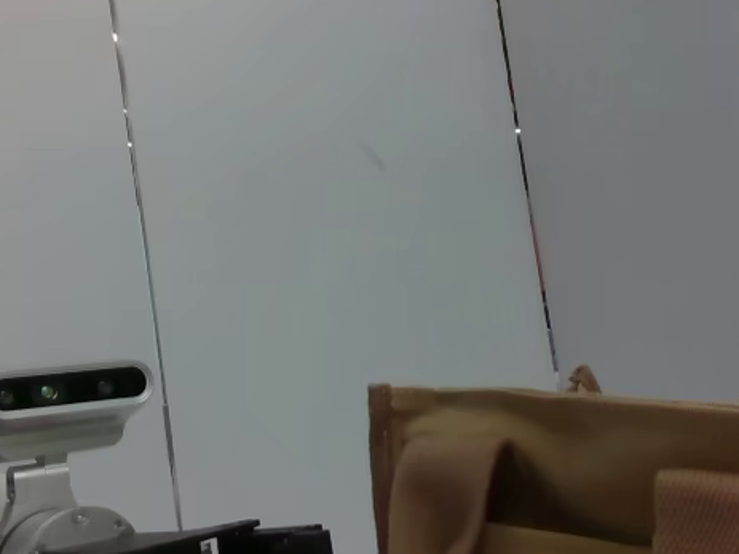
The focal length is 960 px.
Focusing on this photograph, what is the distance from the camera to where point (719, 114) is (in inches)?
30.81

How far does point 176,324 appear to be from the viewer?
34.99 inches

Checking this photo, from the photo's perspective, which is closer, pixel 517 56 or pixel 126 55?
pixel 126 55

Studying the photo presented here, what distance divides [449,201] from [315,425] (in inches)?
10.61

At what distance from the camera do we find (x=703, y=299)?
2.716ft

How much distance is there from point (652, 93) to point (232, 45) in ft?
1.29

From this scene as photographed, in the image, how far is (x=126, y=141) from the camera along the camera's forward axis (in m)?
0.89

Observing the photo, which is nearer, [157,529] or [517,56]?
[157,529]

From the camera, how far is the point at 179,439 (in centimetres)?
88.0

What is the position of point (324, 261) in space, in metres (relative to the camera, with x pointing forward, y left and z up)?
(0.948, 0.044, 0.016)

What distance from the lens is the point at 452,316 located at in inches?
39.10

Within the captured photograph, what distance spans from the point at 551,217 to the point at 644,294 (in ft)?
0.50

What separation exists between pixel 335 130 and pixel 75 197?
26.3cm

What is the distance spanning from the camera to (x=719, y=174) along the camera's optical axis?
79.2cm

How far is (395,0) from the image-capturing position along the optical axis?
1003 mm

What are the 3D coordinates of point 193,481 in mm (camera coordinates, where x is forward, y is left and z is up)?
(882, 160, -186)

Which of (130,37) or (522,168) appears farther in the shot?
(522,168)

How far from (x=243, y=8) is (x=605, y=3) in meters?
0.34

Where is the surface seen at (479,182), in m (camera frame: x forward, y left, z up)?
(1.019, -0.116, 0.099)

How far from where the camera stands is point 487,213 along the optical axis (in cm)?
101.9

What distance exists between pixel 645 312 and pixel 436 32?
36.3 centimetres
